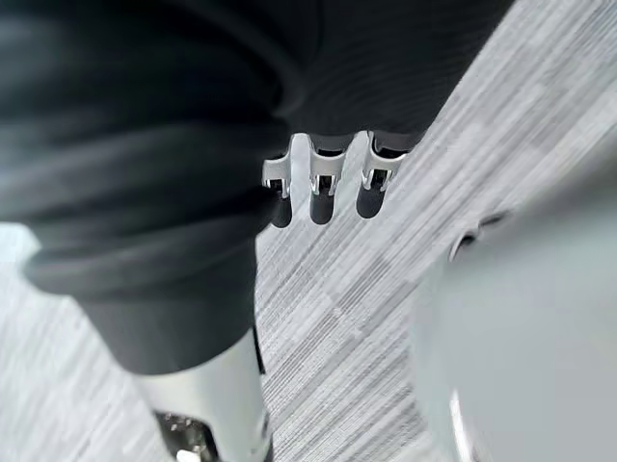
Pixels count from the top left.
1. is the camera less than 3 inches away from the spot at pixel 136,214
yes
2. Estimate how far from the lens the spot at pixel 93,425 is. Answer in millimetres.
about 1152 millimetres
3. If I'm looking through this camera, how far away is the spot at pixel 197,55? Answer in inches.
about 1.7 inches
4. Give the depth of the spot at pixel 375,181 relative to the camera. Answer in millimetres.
about 167 millimetres
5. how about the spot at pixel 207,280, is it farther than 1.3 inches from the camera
yes
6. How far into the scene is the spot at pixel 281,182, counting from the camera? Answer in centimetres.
about 15.9 centimetres
